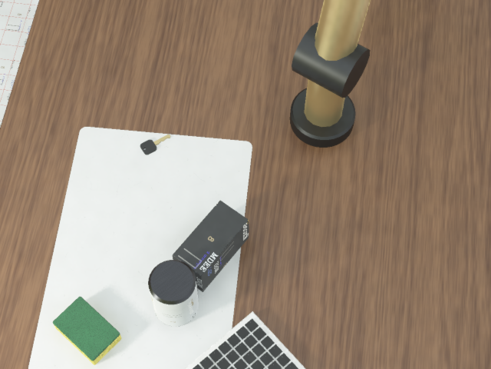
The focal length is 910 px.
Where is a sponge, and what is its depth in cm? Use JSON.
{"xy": [87, 330], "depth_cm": 145.0}
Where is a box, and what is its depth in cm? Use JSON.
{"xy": [213, 243], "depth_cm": 147.4}
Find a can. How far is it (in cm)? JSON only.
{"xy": [173, 292], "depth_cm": 139.4}
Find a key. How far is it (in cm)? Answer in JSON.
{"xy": [152, 144], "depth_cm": 163.7}
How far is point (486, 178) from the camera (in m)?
1.614
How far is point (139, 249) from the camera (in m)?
1.546
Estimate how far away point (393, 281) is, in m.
1.522
